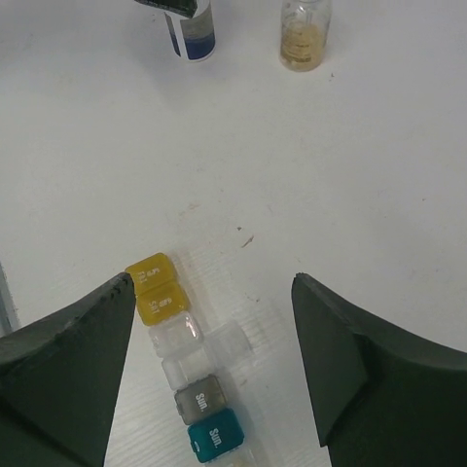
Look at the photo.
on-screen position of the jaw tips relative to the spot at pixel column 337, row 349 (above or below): above
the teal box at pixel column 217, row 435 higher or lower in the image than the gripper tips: lower
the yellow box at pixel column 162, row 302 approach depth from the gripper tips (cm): 8.5
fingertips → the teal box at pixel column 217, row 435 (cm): 19.7
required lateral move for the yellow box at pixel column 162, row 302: left
